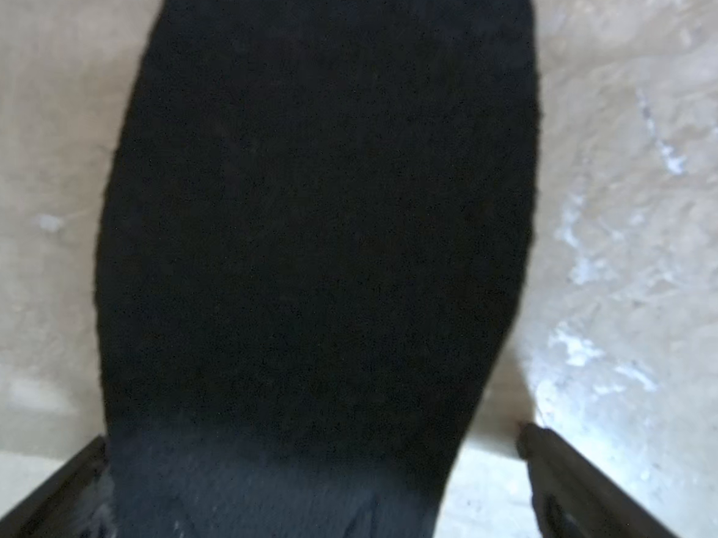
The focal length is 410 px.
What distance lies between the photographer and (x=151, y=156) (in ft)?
0.24

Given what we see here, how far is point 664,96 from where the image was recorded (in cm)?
7.9

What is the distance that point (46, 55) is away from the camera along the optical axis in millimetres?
66

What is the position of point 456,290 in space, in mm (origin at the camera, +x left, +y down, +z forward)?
(-20, 4, 88)

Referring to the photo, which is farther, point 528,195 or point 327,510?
point 327,510

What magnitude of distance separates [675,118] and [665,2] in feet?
0.07

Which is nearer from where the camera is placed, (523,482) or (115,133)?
(115,133)

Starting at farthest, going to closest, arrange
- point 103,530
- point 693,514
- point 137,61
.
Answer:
point 693,514 → point 103,530 → point 137,61

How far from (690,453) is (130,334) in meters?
0.13

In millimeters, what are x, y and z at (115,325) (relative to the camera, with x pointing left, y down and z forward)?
(51, 11, 84)

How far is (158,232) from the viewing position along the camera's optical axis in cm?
7.8

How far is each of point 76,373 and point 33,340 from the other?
1.1 cm

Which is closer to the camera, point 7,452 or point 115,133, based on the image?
point 115,133

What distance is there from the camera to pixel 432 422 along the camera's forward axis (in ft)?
0.33

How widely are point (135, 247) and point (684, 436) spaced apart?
0.13 meters

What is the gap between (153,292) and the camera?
82mm

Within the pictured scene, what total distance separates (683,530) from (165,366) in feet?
0.45

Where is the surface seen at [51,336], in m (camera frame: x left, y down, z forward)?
(0.066, 0.013, 0.086)

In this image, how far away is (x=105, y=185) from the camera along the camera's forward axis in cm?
7.5

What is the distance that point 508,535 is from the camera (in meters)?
0.12

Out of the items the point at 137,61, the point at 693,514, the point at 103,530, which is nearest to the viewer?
the point at 137,61

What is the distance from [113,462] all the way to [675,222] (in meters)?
0.13

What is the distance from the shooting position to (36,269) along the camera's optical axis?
3.16 inches
